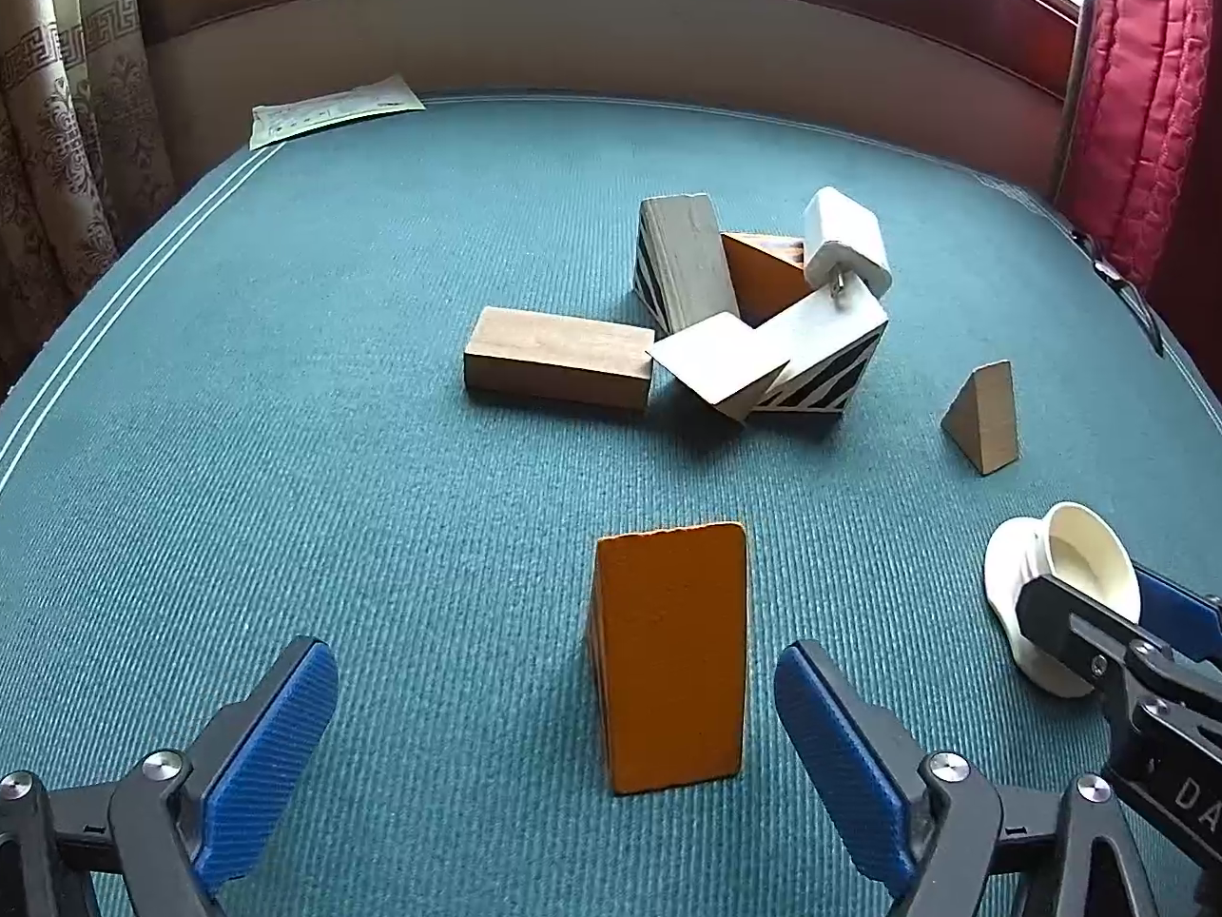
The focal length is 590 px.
Relative to the camera, the brown block at <517, 350> sits at a depth of eighteen centimetres.
From the orange wooden block at <666, 638> to the brown block at <517, 350> it is eleven centimetres.
Judging by eye, the orange wooden block at <666, 638> is eleven centimetres from the camera.
